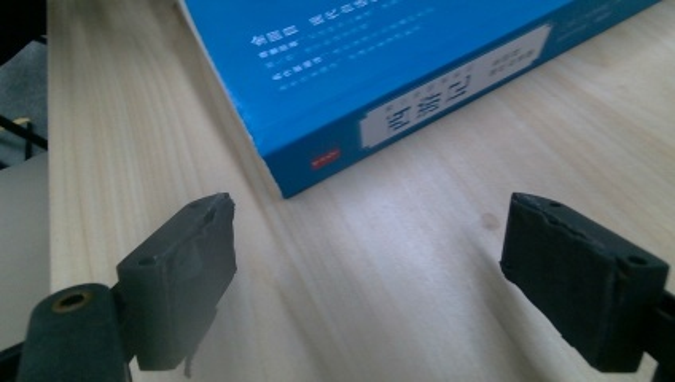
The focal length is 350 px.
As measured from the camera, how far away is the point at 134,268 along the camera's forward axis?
0.060 metres

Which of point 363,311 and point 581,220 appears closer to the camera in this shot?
point 581,220

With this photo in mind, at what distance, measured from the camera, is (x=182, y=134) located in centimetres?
15.9

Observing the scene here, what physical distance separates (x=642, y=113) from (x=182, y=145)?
0.189m

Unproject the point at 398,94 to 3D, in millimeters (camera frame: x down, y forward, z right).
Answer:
(-32, 117, 21)

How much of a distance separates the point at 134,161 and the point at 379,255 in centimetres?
11.7

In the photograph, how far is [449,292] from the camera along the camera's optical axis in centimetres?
10.8

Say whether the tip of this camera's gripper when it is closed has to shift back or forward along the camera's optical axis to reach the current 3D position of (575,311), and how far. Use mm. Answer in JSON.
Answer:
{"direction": "back", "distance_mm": 45}

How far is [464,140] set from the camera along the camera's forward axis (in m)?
0.136

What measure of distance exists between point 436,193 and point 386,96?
0.131 ft

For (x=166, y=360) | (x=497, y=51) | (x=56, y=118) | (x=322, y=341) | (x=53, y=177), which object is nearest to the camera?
(x=166, y=360)

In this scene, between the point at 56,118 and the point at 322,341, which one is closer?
the point at 322,341

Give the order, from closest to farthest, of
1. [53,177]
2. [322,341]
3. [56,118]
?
[322,341]
[53,177]
[56,118]

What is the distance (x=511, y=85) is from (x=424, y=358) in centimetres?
11.7

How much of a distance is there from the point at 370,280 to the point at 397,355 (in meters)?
0.023

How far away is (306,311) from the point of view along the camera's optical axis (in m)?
0.111

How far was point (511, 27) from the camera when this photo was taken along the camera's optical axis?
122mm

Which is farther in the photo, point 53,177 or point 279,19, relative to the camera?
point 53,177

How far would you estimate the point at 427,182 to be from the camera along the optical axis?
0.129 meters

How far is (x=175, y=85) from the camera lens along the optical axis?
0.586 feet

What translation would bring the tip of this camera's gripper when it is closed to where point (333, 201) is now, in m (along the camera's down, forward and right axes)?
(-0.002, 0.018, -0.010)

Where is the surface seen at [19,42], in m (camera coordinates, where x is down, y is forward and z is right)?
(-0.516, 1.199, -1.103)

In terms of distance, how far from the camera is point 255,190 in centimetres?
13.8

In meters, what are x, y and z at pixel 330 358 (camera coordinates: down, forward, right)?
(0.050, 0.103, -0.002)

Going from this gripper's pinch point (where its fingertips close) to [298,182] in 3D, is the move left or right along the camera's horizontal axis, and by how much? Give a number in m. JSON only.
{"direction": "left", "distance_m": 0.023}

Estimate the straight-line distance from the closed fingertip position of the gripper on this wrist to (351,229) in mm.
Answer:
14

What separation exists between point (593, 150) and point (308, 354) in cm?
12.4
